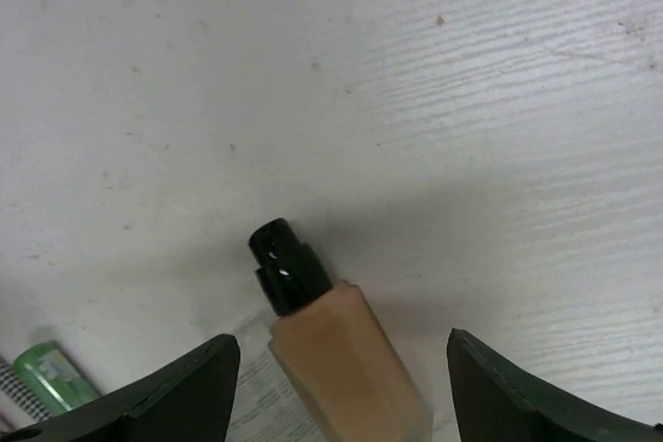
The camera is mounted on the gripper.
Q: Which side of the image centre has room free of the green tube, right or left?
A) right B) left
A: A
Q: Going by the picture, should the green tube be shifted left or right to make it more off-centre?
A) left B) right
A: A
